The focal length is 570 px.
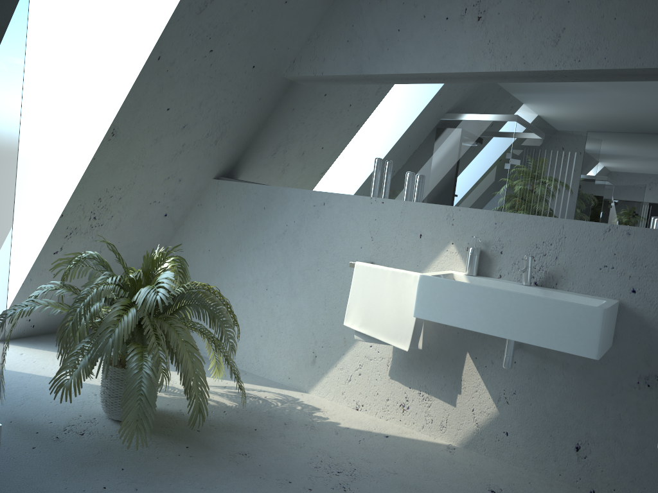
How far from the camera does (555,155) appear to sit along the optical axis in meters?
2.79

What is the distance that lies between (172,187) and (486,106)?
79.1 inches

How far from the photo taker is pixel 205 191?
395 centimetres

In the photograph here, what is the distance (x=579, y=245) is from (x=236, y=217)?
6.98 ft

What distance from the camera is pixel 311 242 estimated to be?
3.45m

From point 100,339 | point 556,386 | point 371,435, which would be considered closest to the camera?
point 100,339

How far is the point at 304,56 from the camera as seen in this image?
348 centimetres

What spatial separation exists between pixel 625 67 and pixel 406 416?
2023 millimetres

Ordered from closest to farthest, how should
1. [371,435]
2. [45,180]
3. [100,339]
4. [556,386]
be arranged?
[100,339] → [556,386] → [371,435] → [45,180]

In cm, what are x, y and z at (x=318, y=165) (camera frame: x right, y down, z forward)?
(-7, -51, 357)

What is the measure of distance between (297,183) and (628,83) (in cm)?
192

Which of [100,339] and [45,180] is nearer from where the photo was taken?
[100,339]

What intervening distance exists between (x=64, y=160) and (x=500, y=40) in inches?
96.7

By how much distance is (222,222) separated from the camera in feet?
12.7

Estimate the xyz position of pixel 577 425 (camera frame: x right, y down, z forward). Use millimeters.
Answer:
(1148, 825, 2628)

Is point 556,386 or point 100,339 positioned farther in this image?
point 556,386

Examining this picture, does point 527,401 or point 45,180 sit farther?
point 45,180

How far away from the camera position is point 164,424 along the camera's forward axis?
278 cm

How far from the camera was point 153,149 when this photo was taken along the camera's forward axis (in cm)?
335

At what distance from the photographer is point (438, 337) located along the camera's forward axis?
3002 millimetres

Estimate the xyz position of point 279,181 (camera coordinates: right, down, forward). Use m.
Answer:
(-0.33, -0.43, 3.74)

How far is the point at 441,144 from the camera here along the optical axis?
312 cm

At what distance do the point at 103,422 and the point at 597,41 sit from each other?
114 inches
